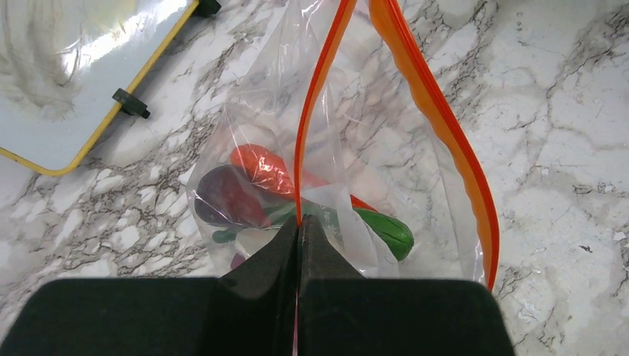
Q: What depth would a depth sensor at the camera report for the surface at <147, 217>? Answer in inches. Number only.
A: 12.4
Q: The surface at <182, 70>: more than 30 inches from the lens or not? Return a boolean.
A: false
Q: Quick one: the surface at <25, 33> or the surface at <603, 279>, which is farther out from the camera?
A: surface at <25, 33>
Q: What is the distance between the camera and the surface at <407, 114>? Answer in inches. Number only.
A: 11.9
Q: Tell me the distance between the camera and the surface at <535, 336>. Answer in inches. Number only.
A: 9.0
